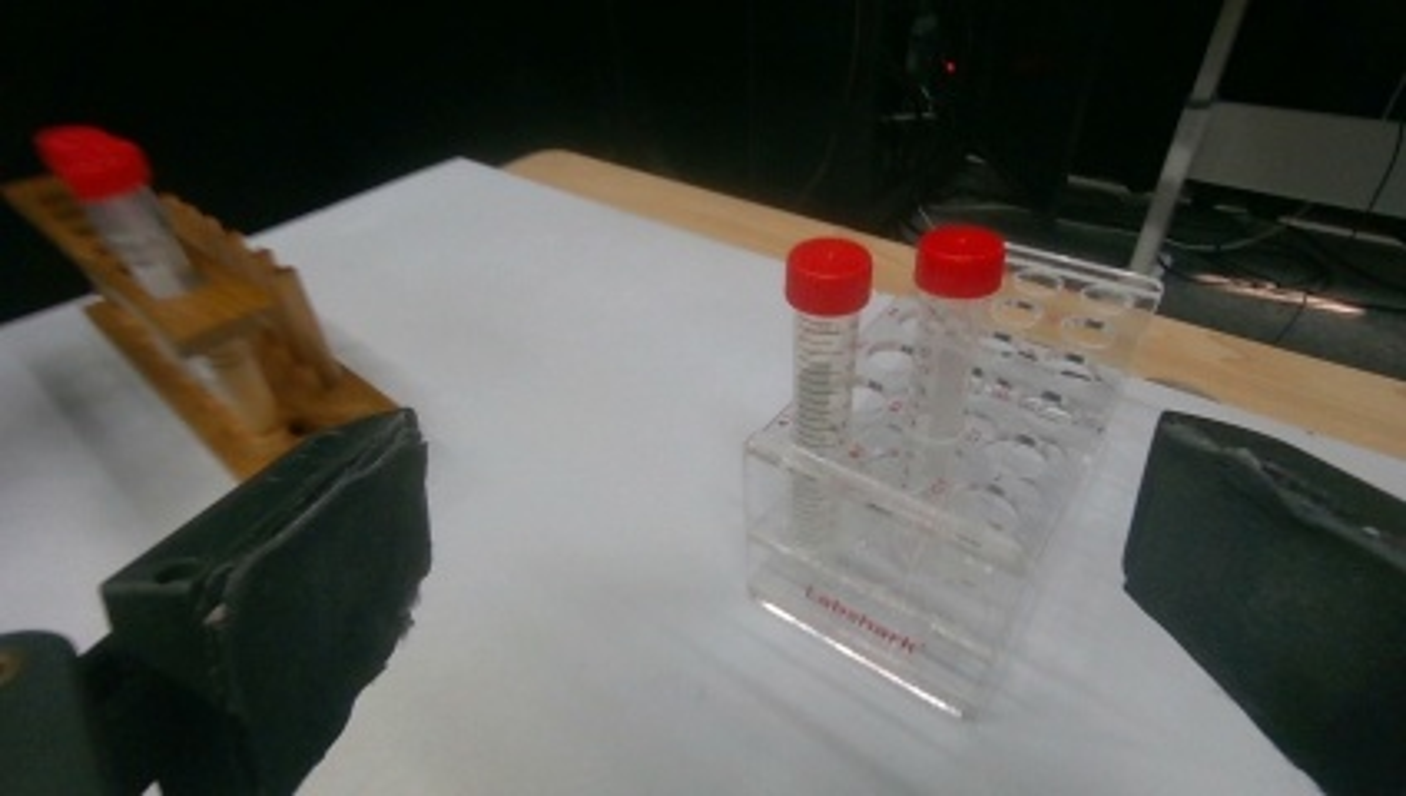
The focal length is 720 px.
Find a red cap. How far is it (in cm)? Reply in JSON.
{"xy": [827, 260], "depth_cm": 17.1}
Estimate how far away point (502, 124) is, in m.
1.392
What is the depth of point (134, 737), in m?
0.055
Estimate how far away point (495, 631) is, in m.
0.244
